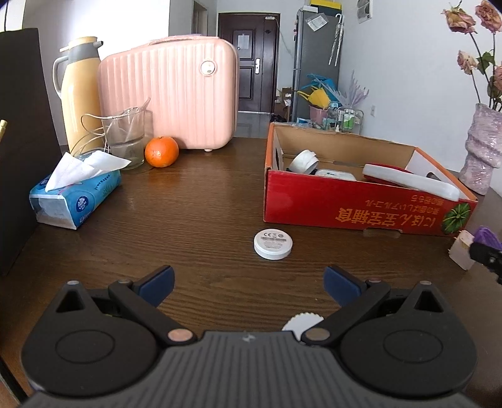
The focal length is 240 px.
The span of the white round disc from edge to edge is 41 mm.
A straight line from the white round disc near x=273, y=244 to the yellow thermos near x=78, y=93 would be 545 mm long.
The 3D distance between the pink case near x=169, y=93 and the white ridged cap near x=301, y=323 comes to 432 mm.
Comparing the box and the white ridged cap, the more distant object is the box.
